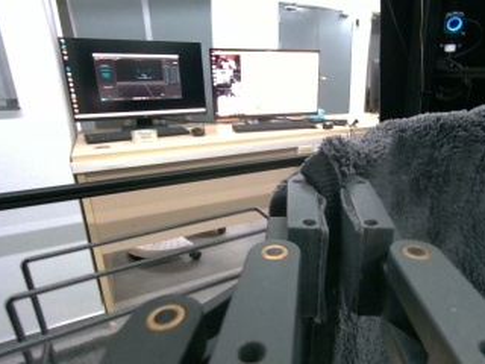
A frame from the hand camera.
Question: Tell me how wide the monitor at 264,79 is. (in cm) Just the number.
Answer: 36

